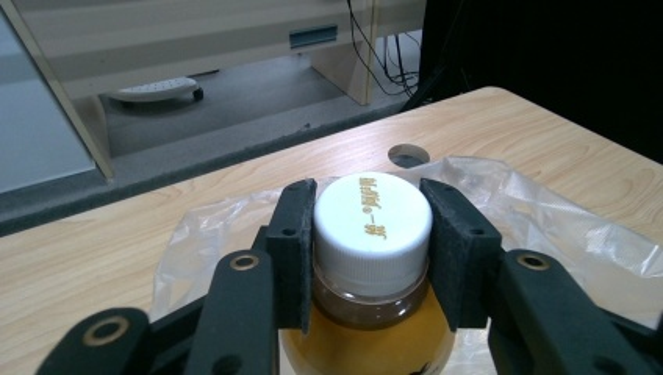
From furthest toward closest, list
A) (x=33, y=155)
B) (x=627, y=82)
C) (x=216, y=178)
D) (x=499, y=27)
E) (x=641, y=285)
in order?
1. (x=499, y=27)
2. (x=33, y=155)
3. (x=627, y=82)
4. (x=216, y=178)
5. (x=641, y=285)

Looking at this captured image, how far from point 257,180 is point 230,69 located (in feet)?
6.110

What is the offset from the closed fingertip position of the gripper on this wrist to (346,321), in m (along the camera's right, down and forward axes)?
(-0.007, 0.024, -0.036)

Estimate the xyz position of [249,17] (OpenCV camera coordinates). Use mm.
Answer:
(-290, -606, 1208)

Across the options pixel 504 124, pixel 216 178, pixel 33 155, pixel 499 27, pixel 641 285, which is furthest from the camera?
pixel 499 27

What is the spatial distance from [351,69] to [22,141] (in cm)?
131.6

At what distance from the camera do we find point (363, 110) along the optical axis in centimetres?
168.5

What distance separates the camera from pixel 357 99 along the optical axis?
1727 millimetres

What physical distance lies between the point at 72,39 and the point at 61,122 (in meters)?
0.270

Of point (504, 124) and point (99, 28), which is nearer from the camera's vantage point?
point (504, 124)

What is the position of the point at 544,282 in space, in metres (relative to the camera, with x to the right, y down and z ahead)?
(0.038, 0.017, 0.060)

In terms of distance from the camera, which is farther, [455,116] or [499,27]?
[499,27]

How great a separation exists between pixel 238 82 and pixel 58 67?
95.6 cm

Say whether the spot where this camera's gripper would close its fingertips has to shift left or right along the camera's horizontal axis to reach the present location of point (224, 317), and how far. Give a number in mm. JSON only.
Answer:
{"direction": "left", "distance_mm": 27}

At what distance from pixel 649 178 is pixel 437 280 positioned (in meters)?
0.445

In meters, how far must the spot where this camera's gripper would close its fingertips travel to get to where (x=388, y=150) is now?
0.313

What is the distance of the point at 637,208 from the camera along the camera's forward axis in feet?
1.123

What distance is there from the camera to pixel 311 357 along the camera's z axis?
0.081m

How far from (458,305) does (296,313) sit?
3.6 centimetres

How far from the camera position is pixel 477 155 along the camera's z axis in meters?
0.408

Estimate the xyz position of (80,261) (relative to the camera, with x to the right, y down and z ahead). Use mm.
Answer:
(-218, 65, 293)

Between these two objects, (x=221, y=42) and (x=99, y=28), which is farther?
(x=221, y=42)

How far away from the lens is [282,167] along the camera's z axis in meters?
0.389

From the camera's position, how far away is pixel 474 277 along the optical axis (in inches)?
2.80

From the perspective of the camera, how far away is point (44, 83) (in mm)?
1023

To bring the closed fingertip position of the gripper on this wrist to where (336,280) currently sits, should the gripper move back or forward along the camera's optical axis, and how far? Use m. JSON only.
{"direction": "back", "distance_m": 0.037}

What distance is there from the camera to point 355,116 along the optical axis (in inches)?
64.44
